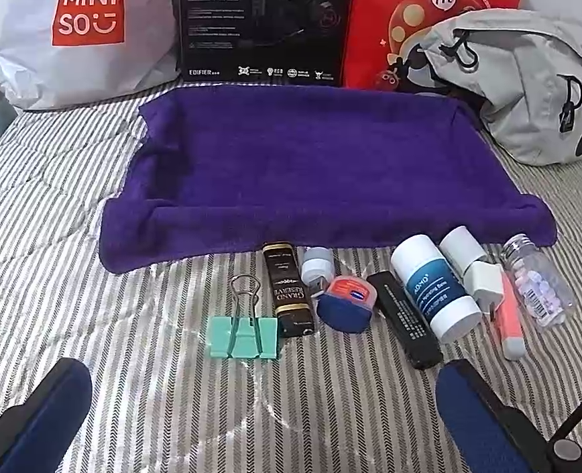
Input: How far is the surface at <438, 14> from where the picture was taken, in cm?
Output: 43.4 cm.
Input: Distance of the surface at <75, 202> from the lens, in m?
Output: 0.343 m.
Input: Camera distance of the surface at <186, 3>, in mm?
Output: 435 mm.
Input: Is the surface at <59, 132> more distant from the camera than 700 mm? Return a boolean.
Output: False
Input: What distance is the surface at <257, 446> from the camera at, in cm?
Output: 21.1 cm.
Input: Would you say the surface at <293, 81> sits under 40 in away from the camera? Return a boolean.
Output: True
